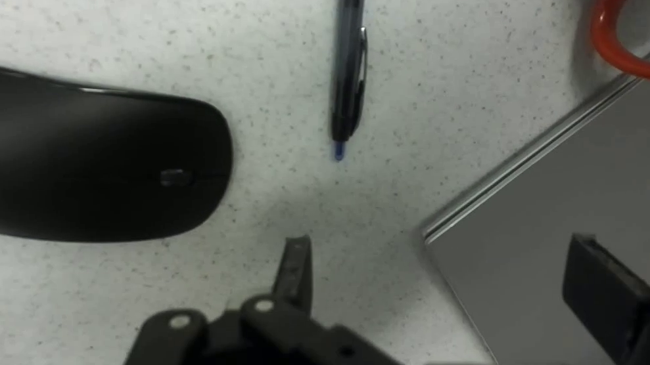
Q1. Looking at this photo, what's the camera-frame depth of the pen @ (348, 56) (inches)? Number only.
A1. 8.5

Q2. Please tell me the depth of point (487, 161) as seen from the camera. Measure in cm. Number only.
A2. 27.2

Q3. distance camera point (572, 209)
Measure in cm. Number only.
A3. 28.6

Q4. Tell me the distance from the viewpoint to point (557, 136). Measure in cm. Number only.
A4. 26.5

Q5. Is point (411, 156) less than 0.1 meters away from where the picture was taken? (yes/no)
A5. no

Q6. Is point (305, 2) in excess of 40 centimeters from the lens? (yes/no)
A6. no

